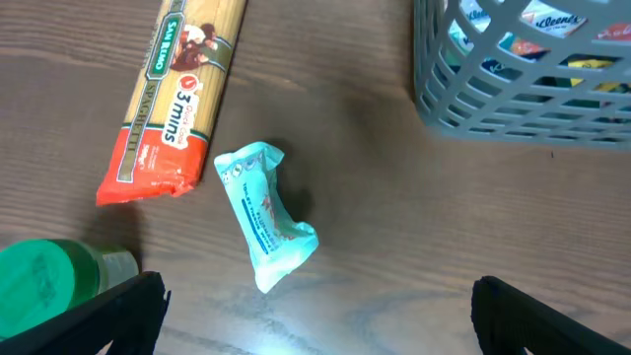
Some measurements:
Laterally, the teal packet lies away from the gripper tips by 3.9 centimeters left.
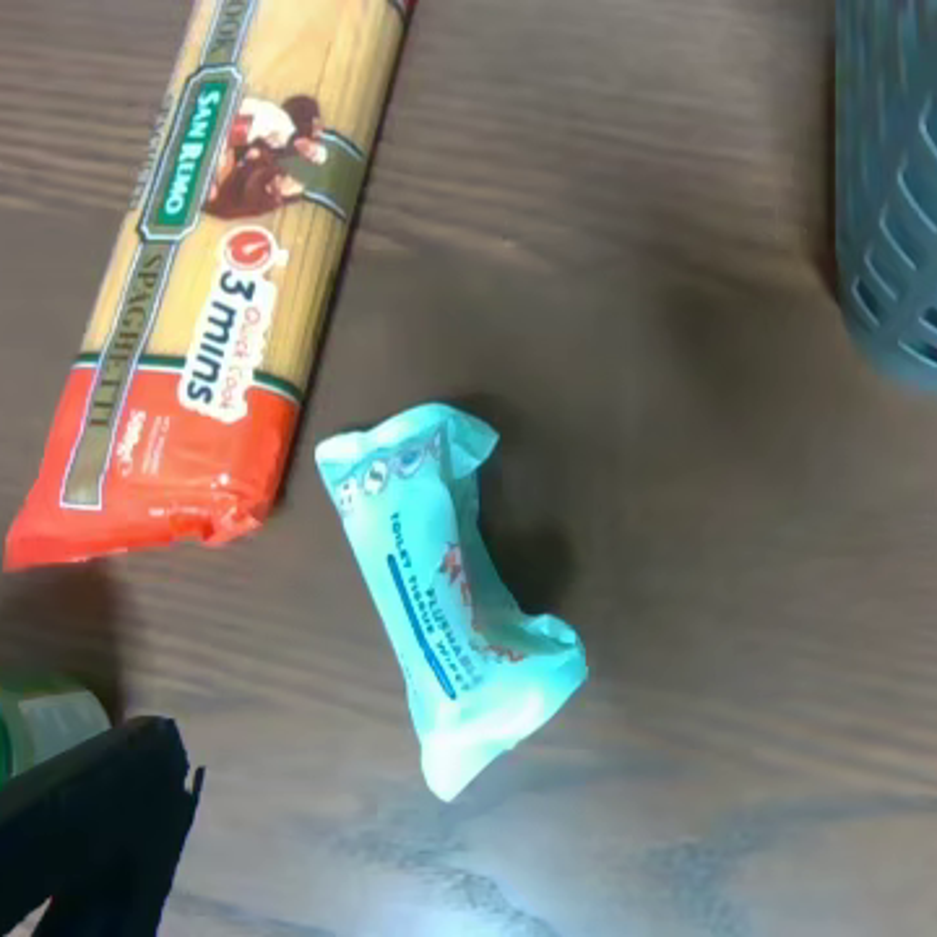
Laterally, the spaghetti packet @ x=212, y=261 lies away from the gripper tips by 14.0 centimeters left.
